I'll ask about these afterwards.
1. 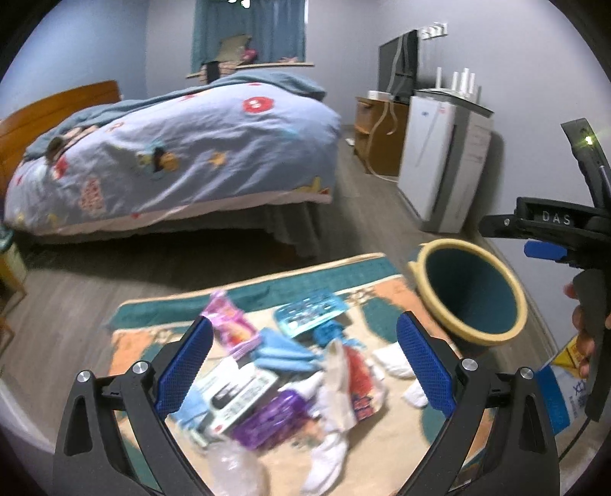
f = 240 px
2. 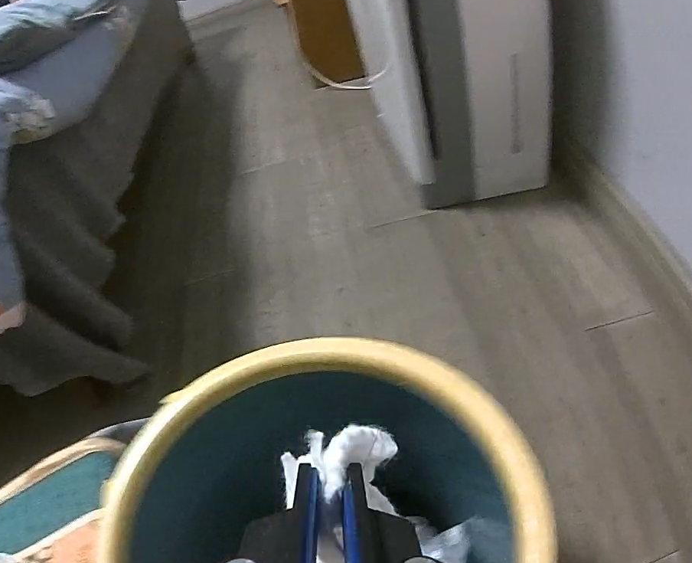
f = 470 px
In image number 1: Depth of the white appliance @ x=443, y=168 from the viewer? 755 mm
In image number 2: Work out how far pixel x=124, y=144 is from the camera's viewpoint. 869 mm
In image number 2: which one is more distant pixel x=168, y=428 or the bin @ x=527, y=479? pixel x=168, y=428
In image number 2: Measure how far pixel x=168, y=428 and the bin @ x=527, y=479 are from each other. 217 mm
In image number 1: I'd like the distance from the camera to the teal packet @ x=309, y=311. 327 mm
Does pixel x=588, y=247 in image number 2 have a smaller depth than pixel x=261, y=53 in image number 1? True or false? true
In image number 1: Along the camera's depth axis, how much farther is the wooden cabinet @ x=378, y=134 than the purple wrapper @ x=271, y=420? 1050 mm
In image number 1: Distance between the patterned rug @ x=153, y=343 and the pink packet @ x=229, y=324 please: 134 mm
